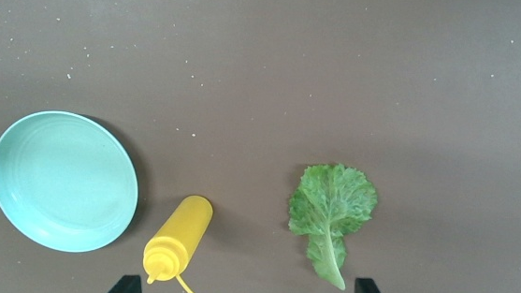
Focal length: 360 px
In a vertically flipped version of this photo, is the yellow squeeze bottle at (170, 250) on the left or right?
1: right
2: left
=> 2
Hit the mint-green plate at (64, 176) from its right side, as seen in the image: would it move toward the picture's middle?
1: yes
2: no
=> 2
